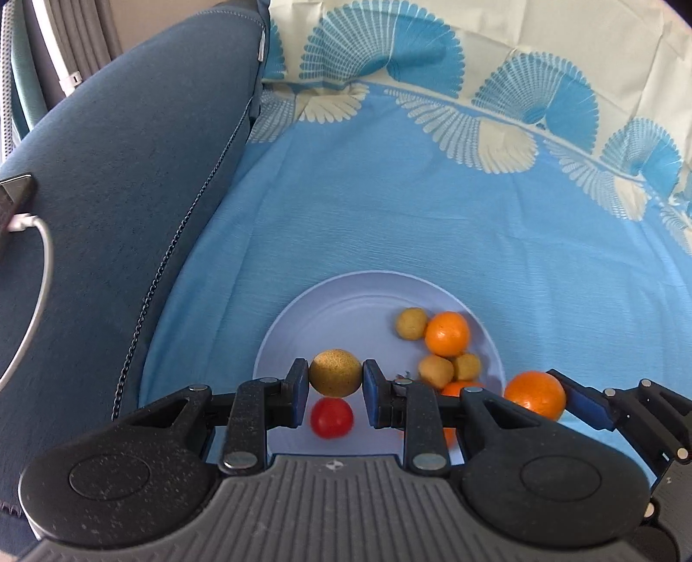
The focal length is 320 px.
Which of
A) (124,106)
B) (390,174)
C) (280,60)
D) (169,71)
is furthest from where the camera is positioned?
(280,60)

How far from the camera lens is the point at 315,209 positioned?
0.33 metres

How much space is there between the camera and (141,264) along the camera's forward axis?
0.22m

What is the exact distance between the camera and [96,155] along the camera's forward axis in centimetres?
17.1

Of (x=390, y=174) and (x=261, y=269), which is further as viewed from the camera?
(x=390, y=174)

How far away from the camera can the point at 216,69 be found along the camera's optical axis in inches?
11.42

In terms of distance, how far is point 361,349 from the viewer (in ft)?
0.83

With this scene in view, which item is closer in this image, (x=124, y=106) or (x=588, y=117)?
(x=124, y=106)

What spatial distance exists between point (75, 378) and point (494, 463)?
8.58 inches

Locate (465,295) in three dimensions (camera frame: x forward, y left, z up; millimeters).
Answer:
(296, -124, -6)

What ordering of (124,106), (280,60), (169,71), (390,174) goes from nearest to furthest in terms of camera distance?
(124,106)
(169,71)
(390,174)
(280,60)

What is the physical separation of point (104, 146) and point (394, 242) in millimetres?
279

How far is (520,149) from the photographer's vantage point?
418 mm

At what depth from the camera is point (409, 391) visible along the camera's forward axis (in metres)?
0.10

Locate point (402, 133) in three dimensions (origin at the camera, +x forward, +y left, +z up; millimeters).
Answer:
(388, -87, 207)

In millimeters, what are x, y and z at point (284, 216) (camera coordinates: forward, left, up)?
(322, 54, 75)

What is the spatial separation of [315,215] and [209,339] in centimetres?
16.2

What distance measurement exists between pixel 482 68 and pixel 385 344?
18.00 inches

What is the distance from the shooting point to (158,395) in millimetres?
226

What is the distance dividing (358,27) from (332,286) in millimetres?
389

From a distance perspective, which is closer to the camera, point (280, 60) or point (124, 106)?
point (124, 106)

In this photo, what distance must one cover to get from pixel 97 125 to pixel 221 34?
246mm

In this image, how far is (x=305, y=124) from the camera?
0.39 metres
